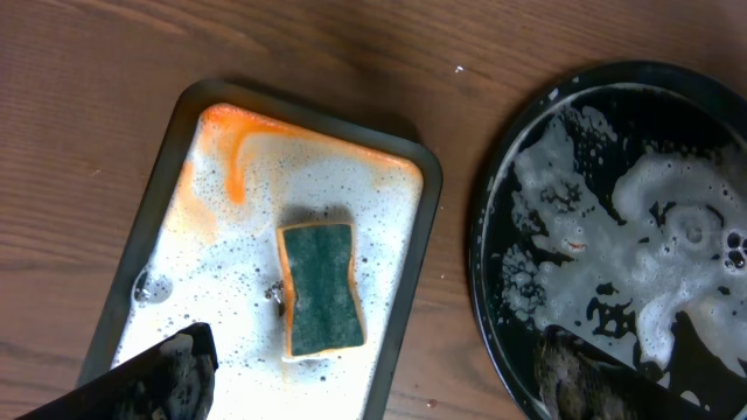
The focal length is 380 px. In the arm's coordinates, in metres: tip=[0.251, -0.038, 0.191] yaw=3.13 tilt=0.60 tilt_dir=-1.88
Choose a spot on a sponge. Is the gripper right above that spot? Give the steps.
Sponge: pixel (315, 244)
Spot straight below the gripper: (325, 286)
Offset right in the image ≈ -0.007 m
Offset up in the image ≈ 0.028 m
Image right, in the arm's axes = (cos(yaw), sin(yaw)) = (cos(3.13), sin(3.13)) = (-1.000, 0.012)
Image up, in the arm's axes = (-sin(yaw), cos(yaw)) = (-0.012, -1.000)
Move = offset right × image right + offset up × image up = -0.007 × (-1.000, 0.012) + 0.028 × (-0.012, -1.000) = (0.007, -0.028) m
Target = tip + move = (0.251, -0.038) + (0.007, -0.028) = (0.258, -0.066) m
Length of the move = √(0.007² + (-0.028)²) = 0.029 m
Lined up (within 0.02 m)? 0.029 ≥ 0.02, so no
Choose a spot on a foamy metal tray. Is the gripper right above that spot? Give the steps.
Foamy metal tray: pixel (356, 184)
Spot straight below the gripper: (325, 286)
Offset right in the image ≈ 0.023 m
Offset up in the image ≈ 0.075 m
Image right, in the arm's axes = (cos(yaw), sin(yaw)) = (cos(3.13), sin(3.13)) = (-1.000, 0.012)
Image up, in the arm's axes = (-sin(yaw), cos(yaw)) = (-0.012, -1.000)
Move = offset right × image right + offset up × image up = 0.023 × (-1.000, 0.012) + 0.075 × (-0.012, -1.000) = (-0.024, -0.075) m
Target = tip + move = (0.251, -0.038) + (-0.024, -0.075) = (0.227, -0.113) m
Length of the move = √((-0.024)² + (-0.075)²) = 0.079 m
Lined up (within 0.02 m)? 0.079 ≥ 0.02, so no
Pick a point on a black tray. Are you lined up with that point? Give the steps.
Black tray: pixel (211, 92)
Spot straight below the gripper: (325, 286)
Offset right in the image ≈ -0.084 m
Offset up in the image ≈ 0.135 m
Image right, in the arm's axes = (cos(yaw), sin(yaw)) = (cos(3.13), sin(3.13)) = (-1.000, 0.012)
Image up, in the arm's axes = (-sin(yaw), cos(yaw)) = (-0.012, -1.000)
Move = offset right × image right + offset up × image up = -0.084 × (-1.000, 0.012) + 0.135 × (-0.012, -1.000) = (0.082, -0.136) m
Target = tip + move = (0.251, -0.038) + (0.082, -0.136) = (0.333, -0.174) m
Length of the move = √(0.082² + (-0.136)²) = 0.159 m
Lined up (within 0.02 m)? 0.159 ≥ 0.02, so no
